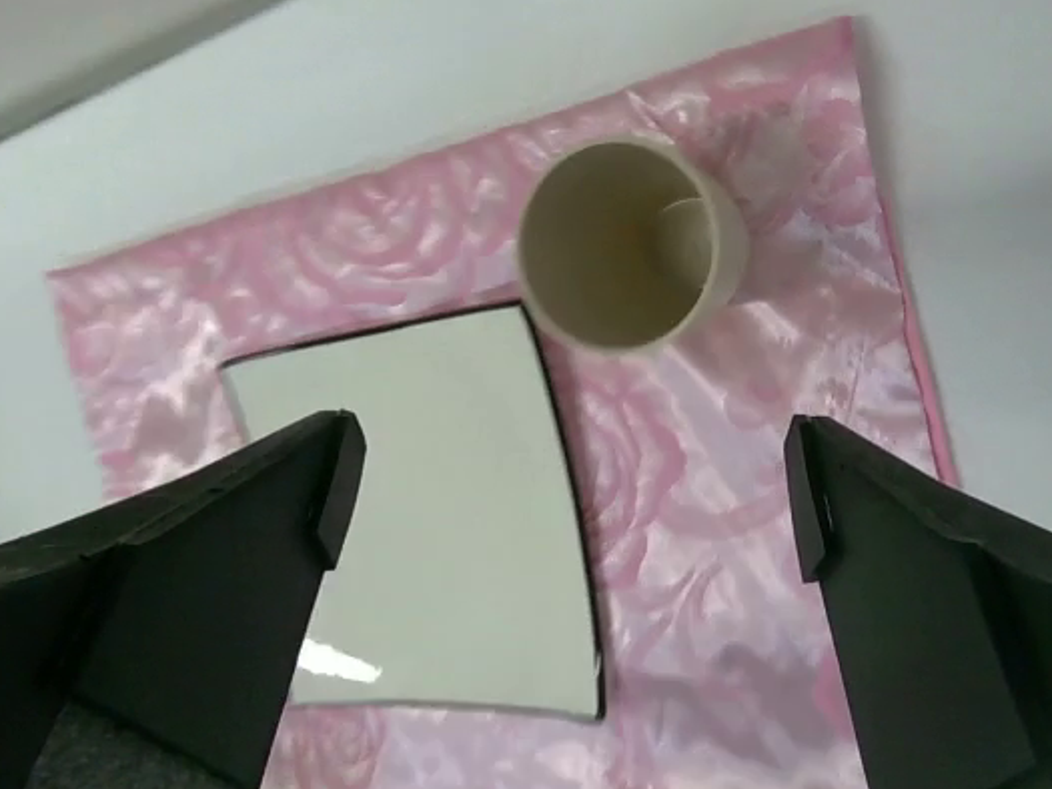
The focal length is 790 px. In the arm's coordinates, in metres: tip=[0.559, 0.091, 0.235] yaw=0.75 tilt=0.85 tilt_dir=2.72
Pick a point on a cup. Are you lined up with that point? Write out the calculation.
Cup: pixel (630, 245)
Going straight down, the gripper lands at: (783, 328)
Error right in the image ~ -0.066 m
Error up in the image ~ 0.035 m
Image right, in the arm's axes = (cos(yaw), sin(yaw)) = (cos(0.75), sin(0.75)) = (0.732, 0.682)
Image up, in the arm's axes = (-sin(yaw), cos(yaw)) = (-0.682, 0.732)
Move = error right * image right + error up * image up = -0.066 * (0.732, 0.682) + 0.035 * (-0.682, 0.732) = (-0.072, -0.019) m
New position = tip + move = (0.559, 0.091) + (-0.072, -0.019) = (0.487, 0.072) m
Length of the move = sqrt((-0.072)**2 + (-0.019)**2) = 0.074 m
Lined up (within 0.02 m)? 0.074 >= 0.02, so no
